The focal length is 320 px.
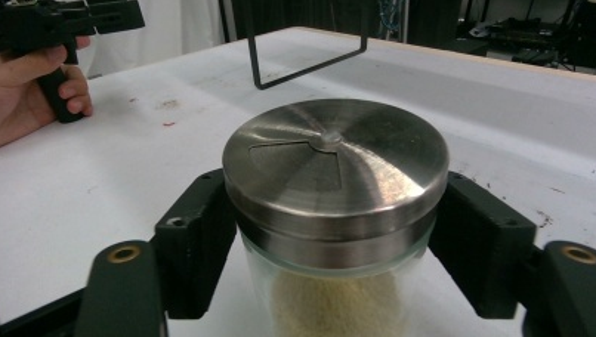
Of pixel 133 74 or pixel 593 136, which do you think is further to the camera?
pixel 133 74

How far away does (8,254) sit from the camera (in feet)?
0.610

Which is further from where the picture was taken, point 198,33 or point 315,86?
point 198,33

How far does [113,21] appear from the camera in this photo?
0.904 feet

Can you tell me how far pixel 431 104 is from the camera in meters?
0.317

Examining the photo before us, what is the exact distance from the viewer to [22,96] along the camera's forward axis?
0.983ft

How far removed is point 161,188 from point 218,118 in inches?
4.30

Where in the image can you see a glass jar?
(333, 288)

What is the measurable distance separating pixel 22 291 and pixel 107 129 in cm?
18.7

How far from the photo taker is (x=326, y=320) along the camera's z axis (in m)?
0.072

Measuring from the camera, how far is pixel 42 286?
0.546 ft

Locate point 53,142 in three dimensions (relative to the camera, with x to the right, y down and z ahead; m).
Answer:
(-0.229, -0.024, 0.300)

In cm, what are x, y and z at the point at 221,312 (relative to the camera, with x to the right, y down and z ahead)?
(-3.6, 6.7, 14.9)

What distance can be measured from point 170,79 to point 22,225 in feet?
0.889

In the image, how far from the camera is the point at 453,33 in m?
2.270

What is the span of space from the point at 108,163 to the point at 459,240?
10.55 inches

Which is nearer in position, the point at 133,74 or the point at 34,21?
the point at 34,21

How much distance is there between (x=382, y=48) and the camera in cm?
49.0
